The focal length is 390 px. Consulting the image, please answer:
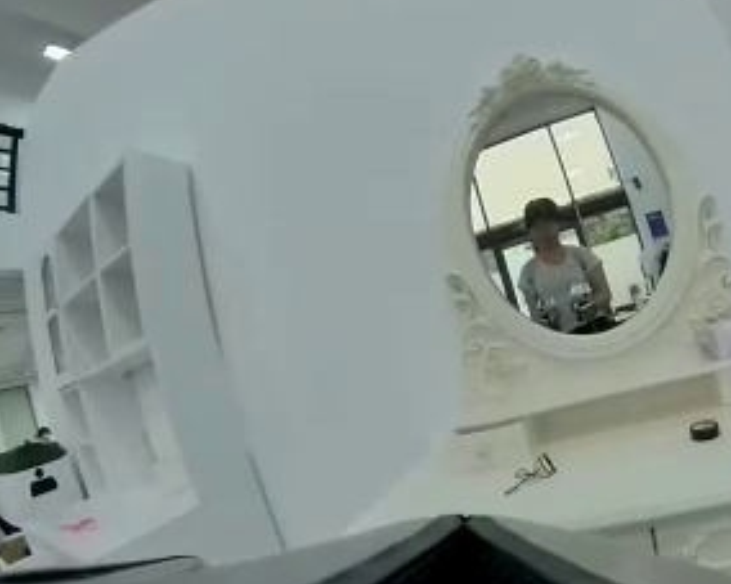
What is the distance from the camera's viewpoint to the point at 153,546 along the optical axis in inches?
36.48

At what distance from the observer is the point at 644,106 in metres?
0.652

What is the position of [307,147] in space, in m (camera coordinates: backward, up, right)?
(-1.144, 0.420, -0.178)

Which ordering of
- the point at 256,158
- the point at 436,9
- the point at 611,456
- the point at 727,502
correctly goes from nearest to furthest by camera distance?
the point at 727,502 < the point at 611,456 < the point at 436,9 < the point at 256,158

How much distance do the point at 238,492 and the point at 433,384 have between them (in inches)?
30.59

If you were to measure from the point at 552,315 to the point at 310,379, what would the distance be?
713 millimetres

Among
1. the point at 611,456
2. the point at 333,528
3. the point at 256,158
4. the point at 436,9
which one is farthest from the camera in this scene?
the point at 256,158

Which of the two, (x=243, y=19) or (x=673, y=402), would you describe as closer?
(x=673, y=402)

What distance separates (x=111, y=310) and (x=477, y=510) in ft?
4.412

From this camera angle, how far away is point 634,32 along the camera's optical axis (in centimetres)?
67.4

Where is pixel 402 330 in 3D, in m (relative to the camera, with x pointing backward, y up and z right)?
(-0.990, -0.099, 0.093)

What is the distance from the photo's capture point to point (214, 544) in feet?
3.504

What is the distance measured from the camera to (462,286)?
872mm

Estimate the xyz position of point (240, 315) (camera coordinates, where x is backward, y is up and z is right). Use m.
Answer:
(-1.300, -0.072, -0.410)

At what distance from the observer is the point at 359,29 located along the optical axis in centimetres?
105.4

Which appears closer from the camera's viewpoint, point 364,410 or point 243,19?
point 364,410

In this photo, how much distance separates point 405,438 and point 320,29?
1238 mm

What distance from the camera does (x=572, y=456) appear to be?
23.18 inches

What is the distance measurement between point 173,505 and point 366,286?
0.921 metres

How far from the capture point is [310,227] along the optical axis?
114.2cm

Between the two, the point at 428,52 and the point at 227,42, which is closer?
the point at 428,52

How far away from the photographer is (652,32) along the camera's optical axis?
2.143 feet

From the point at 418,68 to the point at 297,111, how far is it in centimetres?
40.1
